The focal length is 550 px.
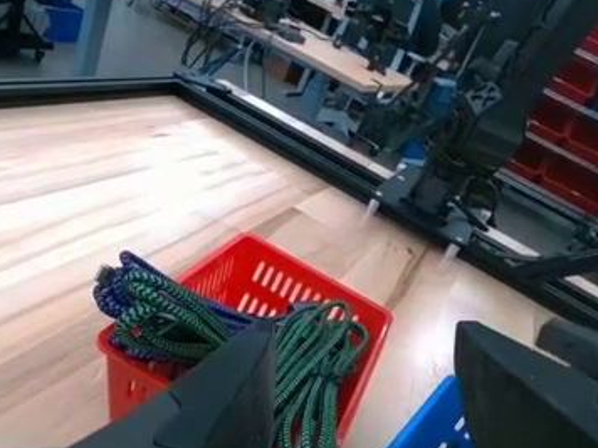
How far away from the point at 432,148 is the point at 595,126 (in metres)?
3.441

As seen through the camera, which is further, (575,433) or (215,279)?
(215,279)

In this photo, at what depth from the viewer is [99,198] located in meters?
0.441

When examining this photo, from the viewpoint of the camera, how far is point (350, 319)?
0.304 m

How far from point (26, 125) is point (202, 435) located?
51.0cm

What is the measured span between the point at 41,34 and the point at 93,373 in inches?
125.78

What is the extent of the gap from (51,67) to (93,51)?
0.929 ft

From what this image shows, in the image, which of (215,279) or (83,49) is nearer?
(215,279)

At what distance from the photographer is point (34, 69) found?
9.194 ft

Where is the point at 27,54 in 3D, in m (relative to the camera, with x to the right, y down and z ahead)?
(-1.426, -0.890, 2.960)

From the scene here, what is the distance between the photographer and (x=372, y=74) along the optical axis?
2.030 m

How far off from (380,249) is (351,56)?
1.754 m

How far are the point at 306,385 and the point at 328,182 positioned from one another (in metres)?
0.457

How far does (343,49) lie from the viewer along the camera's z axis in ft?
7.386

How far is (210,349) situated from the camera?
0.719 ft

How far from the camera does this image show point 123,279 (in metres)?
0.212

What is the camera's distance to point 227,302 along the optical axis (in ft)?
1.129

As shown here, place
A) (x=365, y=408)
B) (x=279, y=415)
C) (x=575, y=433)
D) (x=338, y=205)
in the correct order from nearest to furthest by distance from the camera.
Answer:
(x=575, y=433) < (x=279, y=415) < (x=365, y=408) < (x=338, y=205)

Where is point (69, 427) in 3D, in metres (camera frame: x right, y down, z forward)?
(-0.108, 0.096, 0.254)

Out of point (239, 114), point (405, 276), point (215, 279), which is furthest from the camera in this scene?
point (239, 114)

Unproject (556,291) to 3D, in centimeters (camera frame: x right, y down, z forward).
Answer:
(30.0, 7.8, 61.7)

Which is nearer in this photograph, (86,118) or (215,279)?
(215,279)

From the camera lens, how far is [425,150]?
63.9cm
